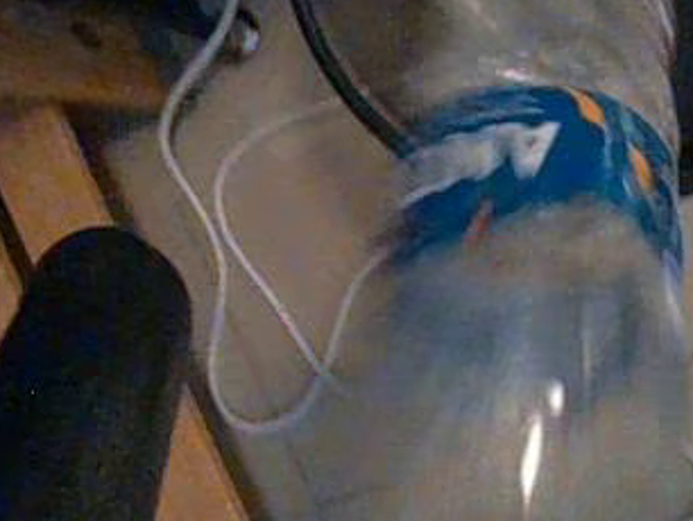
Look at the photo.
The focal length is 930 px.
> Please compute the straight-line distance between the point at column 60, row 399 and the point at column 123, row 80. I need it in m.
That's roughly 0.543 meters.
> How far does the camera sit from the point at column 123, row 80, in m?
That's 0.588 meters.
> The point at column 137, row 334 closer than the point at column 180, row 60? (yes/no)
yes
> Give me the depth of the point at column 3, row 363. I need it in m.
0.076 meters or so.
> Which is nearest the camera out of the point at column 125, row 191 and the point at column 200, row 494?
The point at column 200, row 494, it seems.
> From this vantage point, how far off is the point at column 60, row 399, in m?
Depth: 0.073 meters.
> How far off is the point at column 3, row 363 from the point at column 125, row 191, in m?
approx 0.661 meters
